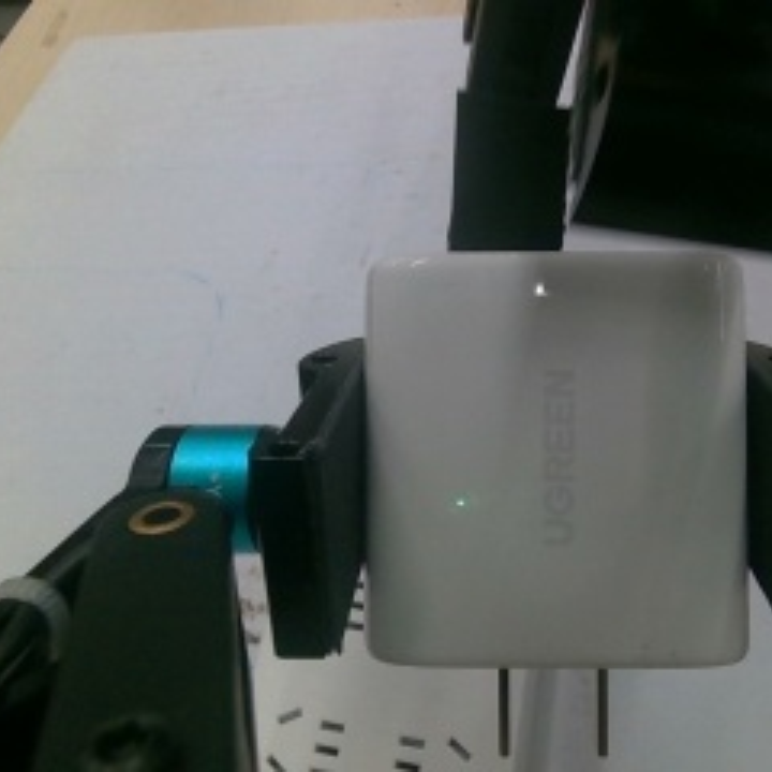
For the white UGREEN plug-in charger at x=554, y=358, the width is 4.8 centimetres.
The white UGREEN plug-in charger at x=554, y=358 is at a depth of 8.8 centimetres.
